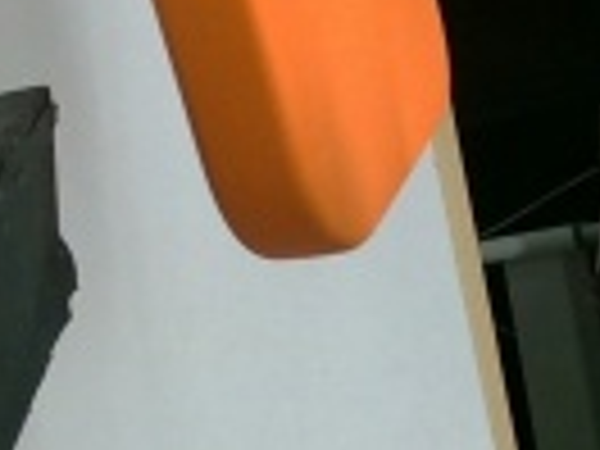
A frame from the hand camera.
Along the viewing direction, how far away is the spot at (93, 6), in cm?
The camera is 26.2 centimetres from the spot at (93, 6).
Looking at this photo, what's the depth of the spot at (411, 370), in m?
I'd say 0.396 metres.
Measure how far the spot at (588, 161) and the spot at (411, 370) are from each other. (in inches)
Best guess: 60.5 inches.
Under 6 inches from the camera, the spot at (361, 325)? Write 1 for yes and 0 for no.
0
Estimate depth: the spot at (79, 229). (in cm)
It's roughly 24.3 centimetres from the lens.
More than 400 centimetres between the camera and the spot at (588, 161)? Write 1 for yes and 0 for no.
0
